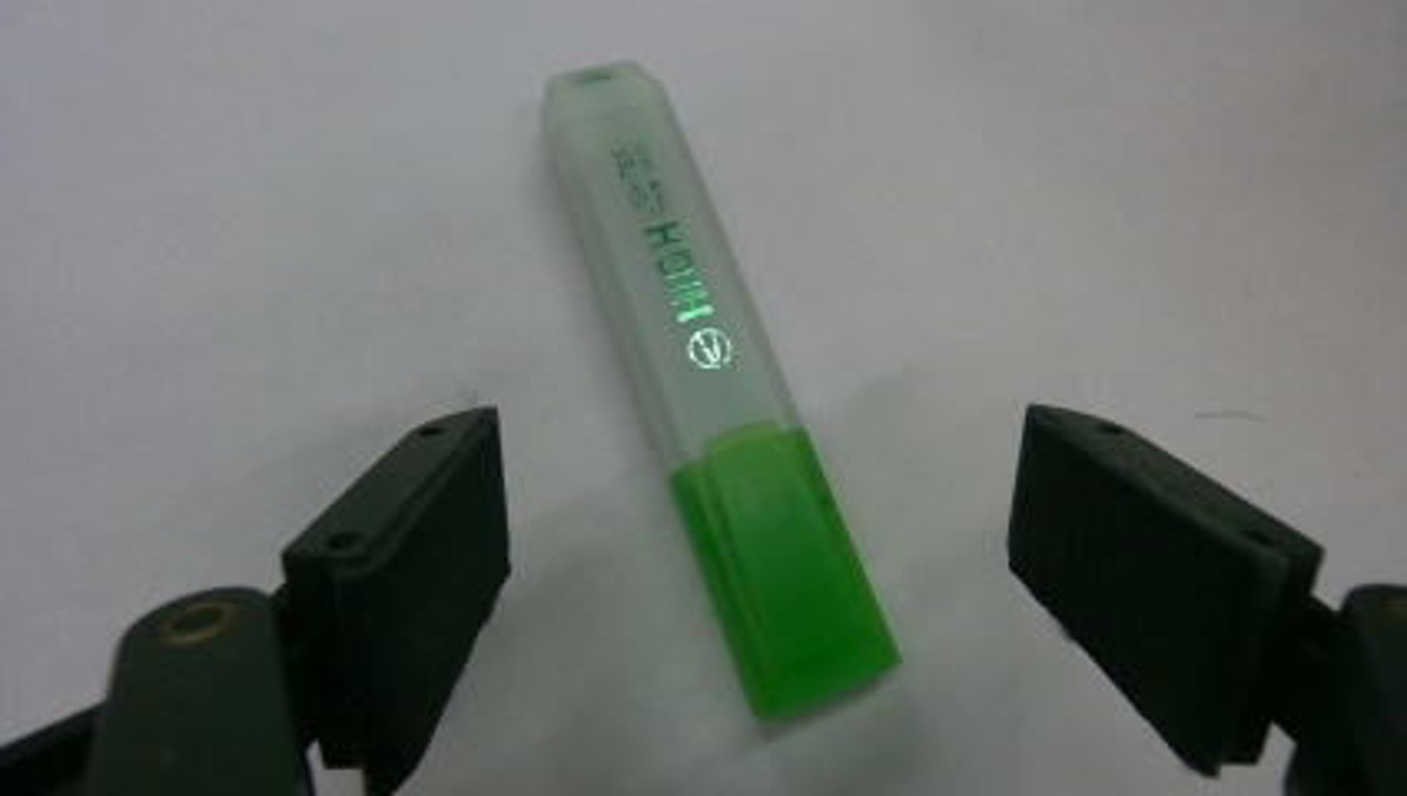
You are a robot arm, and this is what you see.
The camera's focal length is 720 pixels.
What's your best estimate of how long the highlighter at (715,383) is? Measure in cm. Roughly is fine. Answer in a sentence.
The real-world length of the highlighter at (715,383) comes to approximately 12 cm.
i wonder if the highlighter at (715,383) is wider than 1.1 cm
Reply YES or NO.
YES
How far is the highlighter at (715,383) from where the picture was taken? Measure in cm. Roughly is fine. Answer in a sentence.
Looking through the camera, the highlighter at (715,383) is about 12 cm away.
